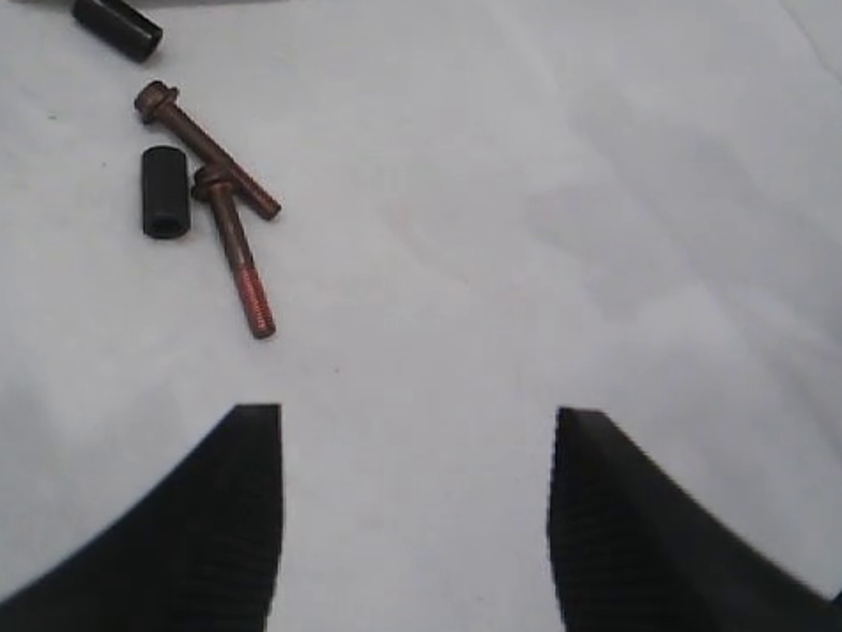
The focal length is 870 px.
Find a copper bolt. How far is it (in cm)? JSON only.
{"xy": [154, 103], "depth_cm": 35.7}
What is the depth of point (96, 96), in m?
0.361
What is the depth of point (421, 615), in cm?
30.7
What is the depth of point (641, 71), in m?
0.595
